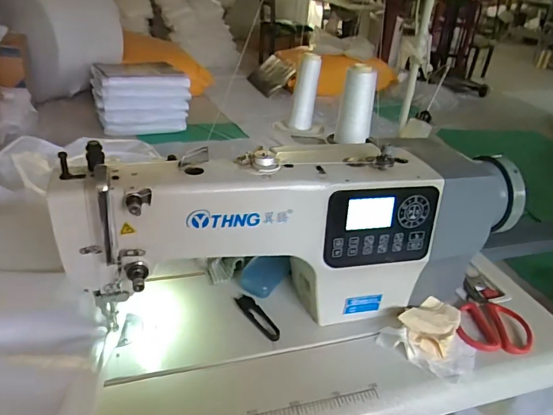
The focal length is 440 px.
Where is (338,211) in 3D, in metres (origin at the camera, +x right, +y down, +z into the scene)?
(0.075, 0.004, 0.536)

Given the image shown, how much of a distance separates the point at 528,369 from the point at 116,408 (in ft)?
1.709

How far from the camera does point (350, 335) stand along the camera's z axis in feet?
2.062

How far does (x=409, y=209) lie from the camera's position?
1.843 feet

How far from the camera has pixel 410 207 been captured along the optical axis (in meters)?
0.562

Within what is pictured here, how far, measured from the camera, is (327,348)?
593 mm

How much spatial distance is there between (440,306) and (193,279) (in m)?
0.379

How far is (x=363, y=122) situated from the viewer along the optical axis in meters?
0.931

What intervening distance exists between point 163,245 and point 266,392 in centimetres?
21.0

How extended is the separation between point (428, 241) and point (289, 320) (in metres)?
0.220

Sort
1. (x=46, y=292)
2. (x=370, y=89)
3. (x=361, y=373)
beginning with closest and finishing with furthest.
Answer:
(x=361, y=373) → (x=46, y=292) → (x=370, y=89)

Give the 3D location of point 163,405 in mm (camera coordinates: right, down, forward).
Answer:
(-126, 220, 494)

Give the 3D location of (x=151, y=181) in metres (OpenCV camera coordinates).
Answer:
(-0.133, -0.027, 0.472)

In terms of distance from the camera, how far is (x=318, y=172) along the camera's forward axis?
53.6 centimetres

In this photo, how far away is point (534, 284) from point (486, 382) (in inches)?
62.91

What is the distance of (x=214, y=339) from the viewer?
59.7 centimetres

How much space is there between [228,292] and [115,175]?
27.0cm

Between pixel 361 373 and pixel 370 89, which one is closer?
pixel 361 373

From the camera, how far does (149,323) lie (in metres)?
0.610

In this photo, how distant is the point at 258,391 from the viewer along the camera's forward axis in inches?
20.53

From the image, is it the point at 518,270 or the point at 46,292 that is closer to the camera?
the point at 46,292

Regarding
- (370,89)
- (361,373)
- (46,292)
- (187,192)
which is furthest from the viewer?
(370,89)

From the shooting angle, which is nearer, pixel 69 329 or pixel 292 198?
pixel 292 198
